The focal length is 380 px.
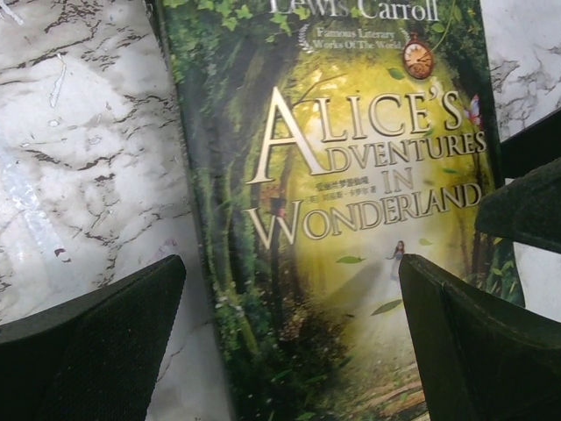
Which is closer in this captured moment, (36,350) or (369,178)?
(36,350)

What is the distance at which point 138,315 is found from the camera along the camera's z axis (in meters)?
0.111

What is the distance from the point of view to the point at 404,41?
167 mm

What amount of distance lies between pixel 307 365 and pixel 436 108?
12.7 centimetres

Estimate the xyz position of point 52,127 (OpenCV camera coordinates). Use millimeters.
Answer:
(-83, -30, 146)

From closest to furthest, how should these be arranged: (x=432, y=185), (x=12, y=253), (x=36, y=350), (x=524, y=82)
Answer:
(x=36, y=350), (x=12, y=253), (x=432, y=185), (x=524, y=82)

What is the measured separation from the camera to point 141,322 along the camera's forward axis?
113 millimetres

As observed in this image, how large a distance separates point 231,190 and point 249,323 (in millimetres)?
49

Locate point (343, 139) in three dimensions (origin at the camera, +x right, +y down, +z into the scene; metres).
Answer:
(0.026, -0.029, 0.155)

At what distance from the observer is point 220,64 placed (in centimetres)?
13.9

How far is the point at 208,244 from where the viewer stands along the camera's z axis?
137 mm

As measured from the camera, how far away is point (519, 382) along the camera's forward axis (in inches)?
2.52

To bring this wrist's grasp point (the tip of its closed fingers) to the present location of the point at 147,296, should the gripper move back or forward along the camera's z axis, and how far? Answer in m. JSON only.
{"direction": "back", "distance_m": 0.031}

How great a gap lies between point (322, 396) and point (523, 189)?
10.7 cm

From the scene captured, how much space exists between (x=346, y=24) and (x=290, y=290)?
0.112 metres

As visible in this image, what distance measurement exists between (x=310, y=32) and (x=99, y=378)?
0.452 feet

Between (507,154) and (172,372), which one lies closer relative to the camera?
(172,372)

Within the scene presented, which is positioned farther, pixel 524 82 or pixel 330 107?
pixel 524 82

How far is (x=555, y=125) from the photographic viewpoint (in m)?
0.172

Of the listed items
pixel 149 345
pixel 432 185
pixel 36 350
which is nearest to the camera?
pixel 36 350

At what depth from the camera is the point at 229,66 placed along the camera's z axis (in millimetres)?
141

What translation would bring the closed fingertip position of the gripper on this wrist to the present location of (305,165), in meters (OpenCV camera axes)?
(0.006, -0.038, 0.000)

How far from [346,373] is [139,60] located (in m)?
0.153

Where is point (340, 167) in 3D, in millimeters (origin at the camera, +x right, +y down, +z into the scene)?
(25, -17, 154)

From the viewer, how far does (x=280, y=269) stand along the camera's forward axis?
5.70 inches

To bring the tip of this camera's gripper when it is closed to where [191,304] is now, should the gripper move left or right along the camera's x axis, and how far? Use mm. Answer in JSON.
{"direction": "left", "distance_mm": 41}

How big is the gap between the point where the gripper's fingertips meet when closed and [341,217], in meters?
0.028
